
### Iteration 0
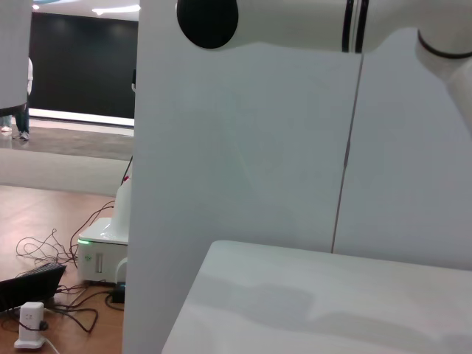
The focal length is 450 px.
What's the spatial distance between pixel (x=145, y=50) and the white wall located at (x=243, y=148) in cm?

About 23.4 centimeters apart.


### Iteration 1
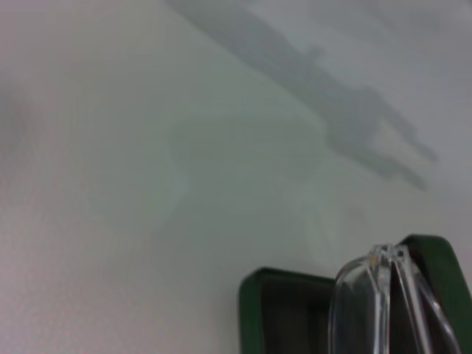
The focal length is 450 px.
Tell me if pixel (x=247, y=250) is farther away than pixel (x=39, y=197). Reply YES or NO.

YES

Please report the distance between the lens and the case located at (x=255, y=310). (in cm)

It's 21.9 centimeters away.

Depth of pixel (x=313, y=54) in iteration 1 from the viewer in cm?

It's roughly 39.9 centimeters from the lens.


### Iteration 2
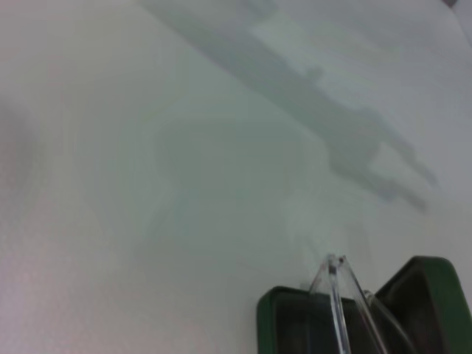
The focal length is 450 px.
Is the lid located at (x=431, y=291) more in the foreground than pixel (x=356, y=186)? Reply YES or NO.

YES

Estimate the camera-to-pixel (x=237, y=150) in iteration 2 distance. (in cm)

31.2 centimeters or so.

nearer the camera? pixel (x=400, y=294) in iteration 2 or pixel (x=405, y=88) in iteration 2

Pixel (x=400, y=294) in iteration 2, I think.

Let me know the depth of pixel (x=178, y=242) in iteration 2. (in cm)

25.2 centimeters or so.

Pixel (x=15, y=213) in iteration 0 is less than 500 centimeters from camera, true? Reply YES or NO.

YES

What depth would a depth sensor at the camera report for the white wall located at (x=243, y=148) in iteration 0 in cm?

Somewhere near 78.1 centimeters.

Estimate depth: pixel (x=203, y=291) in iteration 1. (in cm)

Its depth is about 23.4 centimeters.

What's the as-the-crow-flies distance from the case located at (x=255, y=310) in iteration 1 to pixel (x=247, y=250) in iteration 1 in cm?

Roughly 4.6 centimeters.

